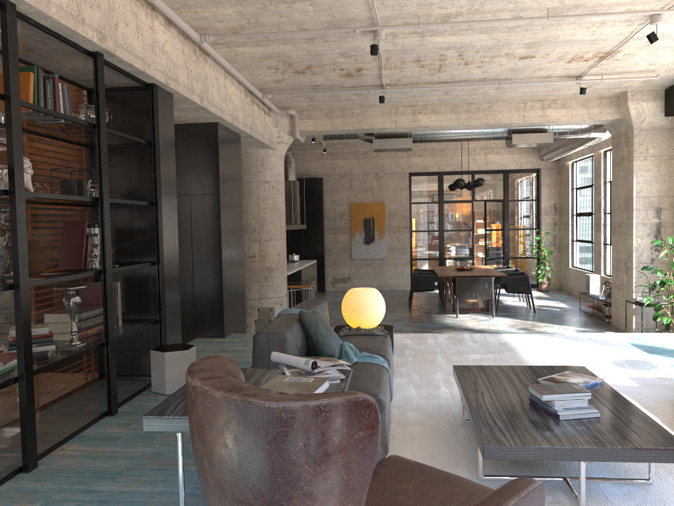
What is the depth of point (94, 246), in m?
4.264
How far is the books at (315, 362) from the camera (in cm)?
302.3
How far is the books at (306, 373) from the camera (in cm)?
294.4
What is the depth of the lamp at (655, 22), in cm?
542.0
